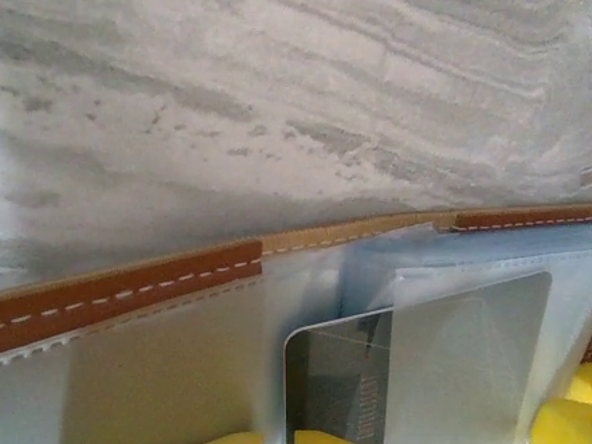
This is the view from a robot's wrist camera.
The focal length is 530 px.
farther target (the dark credit card seen at (337, 389), point (30, 215)): The dark credit card seen at (337, 389).
depth order point (553, 32) vs point (132, 4) - farther: Point (553, 32).
straight-line distance point (552, 20) to the dark credit card seen at (337, 389): 7.5 centimetres.
closer: point (133, 19) or point (587, 200): Point (133, 19).
point (552, 20) distance from lens: 9.7 centimetres.
point (324, 290) camera distance: 9.1 centimetres.
